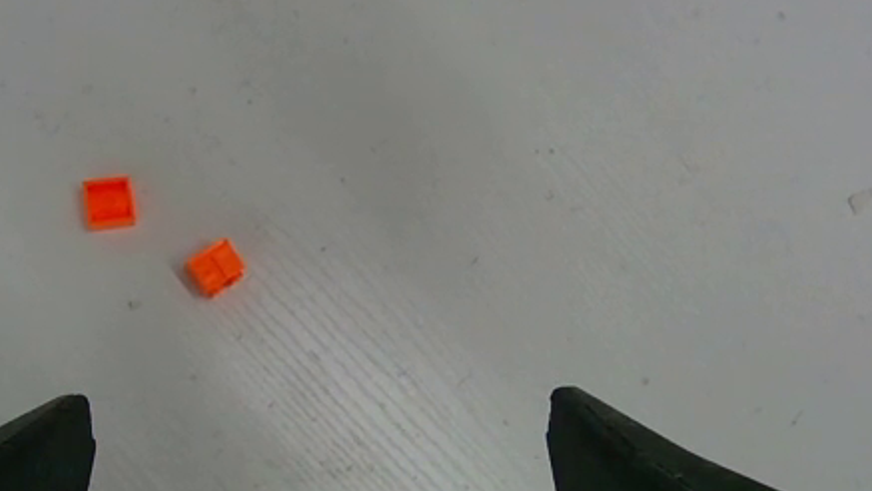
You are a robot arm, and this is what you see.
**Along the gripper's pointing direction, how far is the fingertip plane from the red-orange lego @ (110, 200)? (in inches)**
4.8 inches

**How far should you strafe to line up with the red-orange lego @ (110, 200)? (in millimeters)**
76 millimeters left

